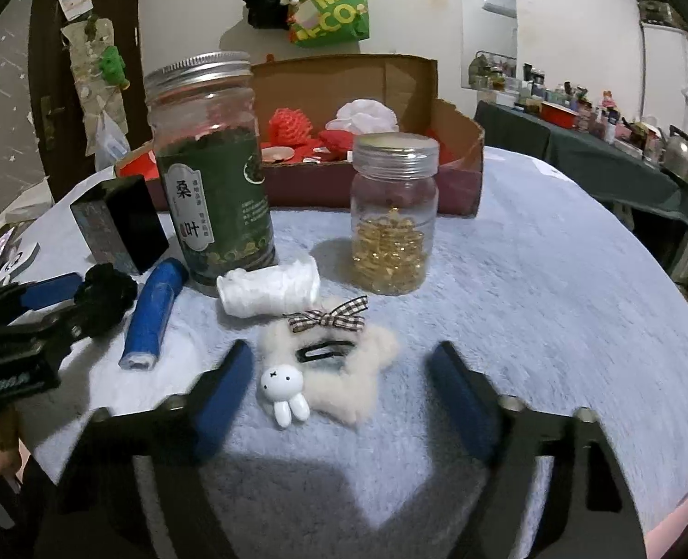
the white roll located at (269, 291) or the white fluffy hair clip located at (338, 371) nearer to camera
the white fluffy hair clip
What is the true 3D distance from the white fluffy hair clip located at (338, 371) to the surface at (439, 382)? (in centimeters)
4.0 centimetres
I'm trying to figure out if the surface at (514, 90) or the surface at (188, 460) is closer to the camera. Which?
the surface at (188, 460)
How far away does the surface at (498, 324) sit from the point where this was shot? (in centimeters)
12.9 centimetres
What's the distance between the white roll located at (269, 291) and the surface at (514, 90)? (in centimeters)
145.1 centimetres
Does the gap between the lens and the surface at (126, 190) exceed 40 centimetres? Write 1 for yes and 0 for no.
0
I need the actual distance from the surface at (498, 324) to the surface at (409, 362), not the on-screen one. (in centimeters)
5.3 centimetres
